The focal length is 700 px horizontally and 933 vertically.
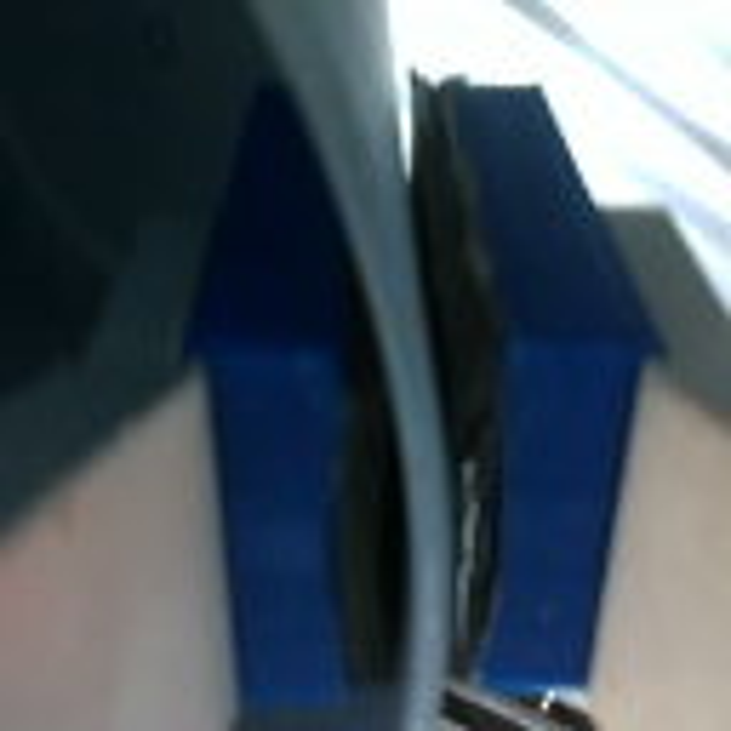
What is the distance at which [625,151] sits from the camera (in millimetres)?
253

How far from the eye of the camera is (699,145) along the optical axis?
0.253 metres

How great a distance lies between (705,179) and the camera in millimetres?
256

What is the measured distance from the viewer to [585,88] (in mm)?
248
